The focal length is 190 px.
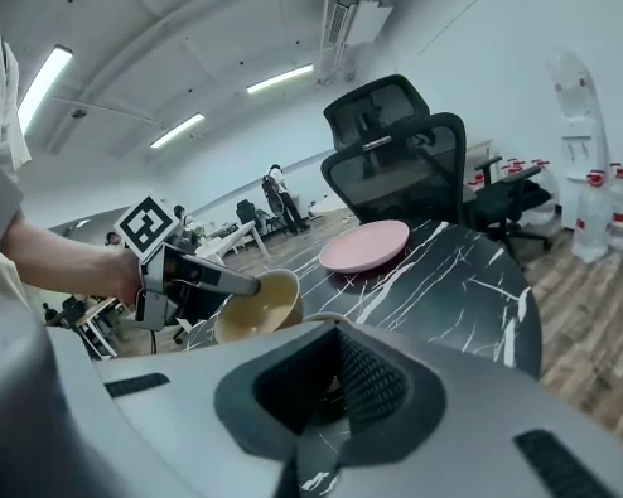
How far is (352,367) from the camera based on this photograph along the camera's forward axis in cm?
8.9

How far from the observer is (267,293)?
0.27 meters

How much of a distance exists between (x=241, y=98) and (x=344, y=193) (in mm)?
4286

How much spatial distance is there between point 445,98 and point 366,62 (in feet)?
7.39

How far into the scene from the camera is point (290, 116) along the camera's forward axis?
3848 millimetres

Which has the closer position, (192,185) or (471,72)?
(471,72)

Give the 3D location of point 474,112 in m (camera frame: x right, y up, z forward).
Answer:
(1.729, 1.453, 1.298)

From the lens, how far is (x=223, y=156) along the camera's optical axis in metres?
4.17

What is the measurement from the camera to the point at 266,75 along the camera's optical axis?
9.073 ft

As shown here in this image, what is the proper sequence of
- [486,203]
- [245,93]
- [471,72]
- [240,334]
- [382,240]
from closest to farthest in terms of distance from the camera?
1. [240,334]
2. [382,240]
3. [486,203]
4. [471,72]
5. [245,93]

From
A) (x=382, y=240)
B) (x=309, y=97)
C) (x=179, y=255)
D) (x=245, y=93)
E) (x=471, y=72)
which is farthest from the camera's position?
(x=309, y=97)

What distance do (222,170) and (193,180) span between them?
843 mm

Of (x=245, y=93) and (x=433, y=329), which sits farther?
(x=245, y=93)

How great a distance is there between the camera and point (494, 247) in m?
0.26

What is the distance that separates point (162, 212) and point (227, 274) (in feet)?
0.36

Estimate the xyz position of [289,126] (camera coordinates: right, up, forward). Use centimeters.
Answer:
(-57.9, 283.0, 394.6)

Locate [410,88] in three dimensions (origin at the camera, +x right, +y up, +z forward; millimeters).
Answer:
(277, 465, 395)

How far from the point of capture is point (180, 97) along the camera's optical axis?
2571 millimetres

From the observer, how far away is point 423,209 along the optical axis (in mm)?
635

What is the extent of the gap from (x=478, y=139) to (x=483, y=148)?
26.0 centimetres

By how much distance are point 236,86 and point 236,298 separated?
4.30 m

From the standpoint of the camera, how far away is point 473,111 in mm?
1304

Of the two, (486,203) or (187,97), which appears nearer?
(486,203)
